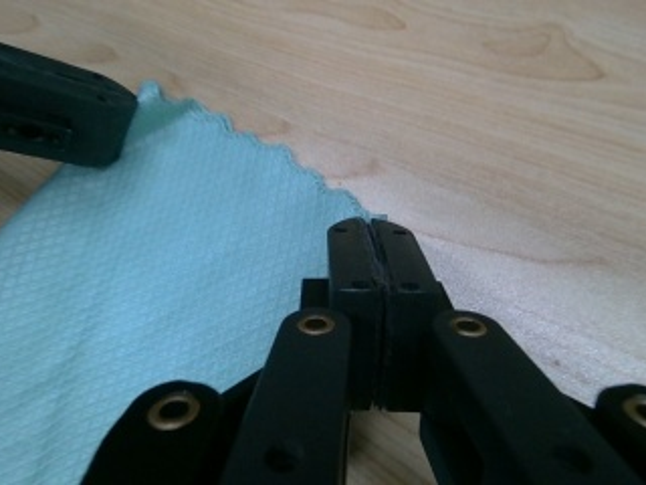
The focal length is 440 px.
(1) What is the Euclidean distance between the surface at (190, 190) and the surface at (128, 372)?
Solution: 1.9 in
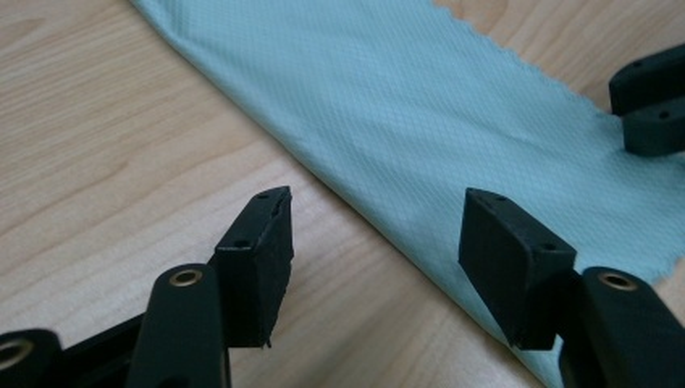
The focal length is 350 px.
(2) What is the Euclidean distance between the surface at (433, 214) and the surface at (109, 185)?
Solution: 4.5 in
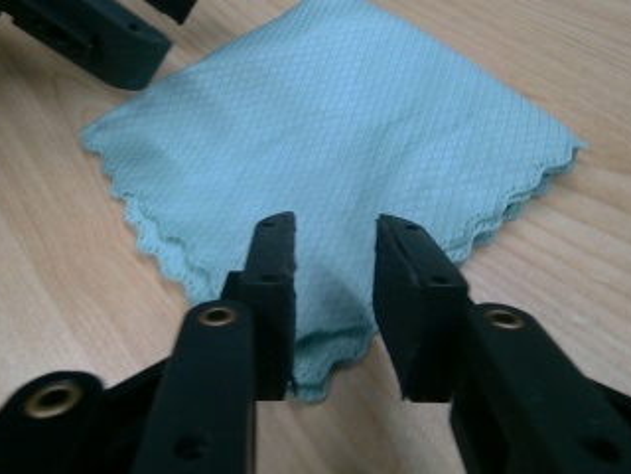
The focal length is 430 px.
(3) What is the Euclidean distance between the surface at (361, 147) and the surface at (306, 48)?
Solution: 2.0 in
